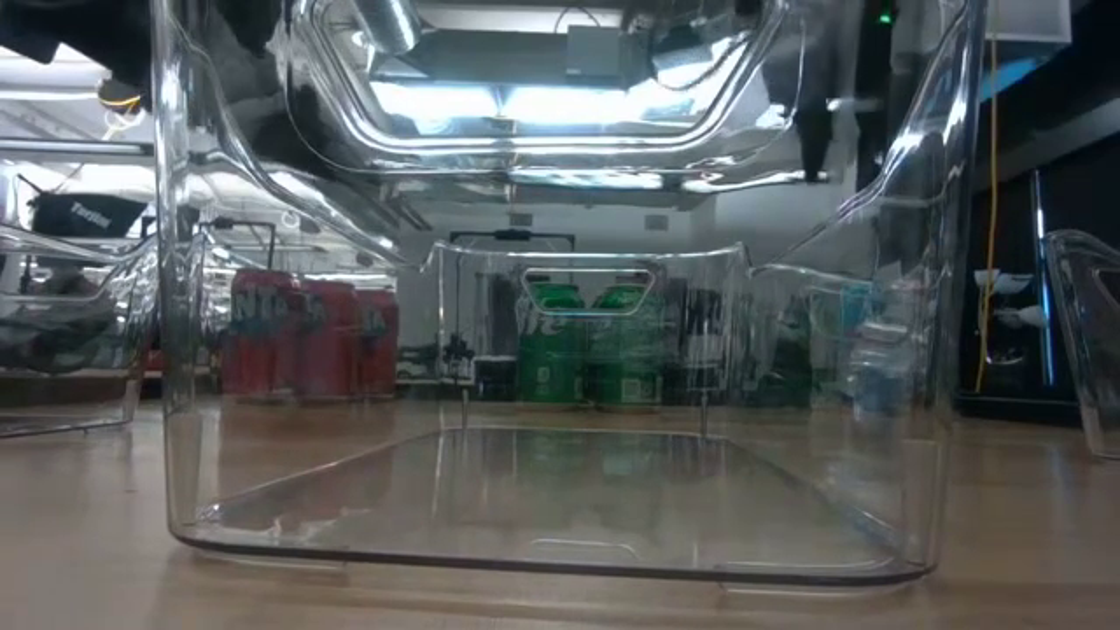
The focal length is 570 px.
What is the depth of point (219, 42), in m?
0.33
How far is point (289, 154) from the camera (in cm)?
33.9
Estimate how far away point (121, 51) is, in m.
0.33
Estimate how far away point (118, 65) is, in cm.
32.7
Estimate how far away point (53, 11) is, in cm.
31.8
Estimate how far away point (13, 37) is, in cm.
32.6
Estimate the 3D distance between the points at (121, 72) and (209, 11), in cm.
6.2
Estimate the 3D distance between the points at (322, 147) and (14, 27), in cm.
17.9
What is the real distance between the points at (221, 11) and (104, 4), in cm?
6.1
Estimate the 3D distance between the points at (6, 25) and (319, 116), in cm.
16.6
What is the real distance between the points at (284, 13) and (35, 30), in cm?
14.0
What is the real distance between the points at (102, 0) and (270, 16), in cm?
8.4
